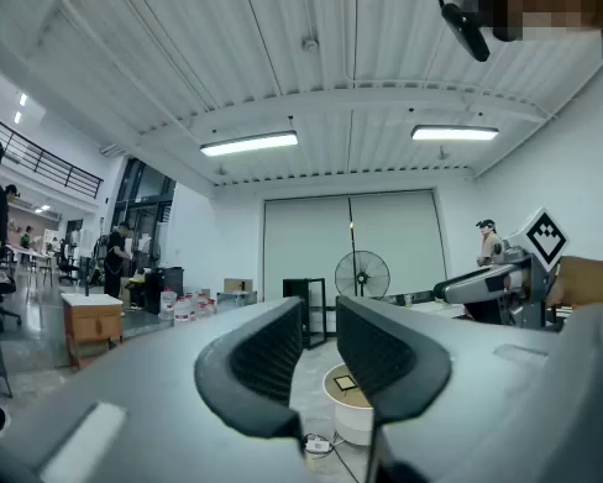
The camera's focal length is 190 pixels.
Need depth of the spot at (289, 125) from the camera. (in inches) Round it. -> 79 inches
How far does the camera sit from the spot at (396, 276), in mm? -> 3266 millimeters
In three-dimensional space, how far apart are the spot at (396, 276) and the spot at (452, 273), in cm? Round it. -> 111 centimeters
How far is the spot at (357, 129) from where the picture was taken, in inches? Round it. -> 81 inches
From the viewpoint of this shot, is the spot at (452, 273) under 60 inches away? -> No
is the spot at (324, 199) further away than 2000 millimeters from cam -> Yes
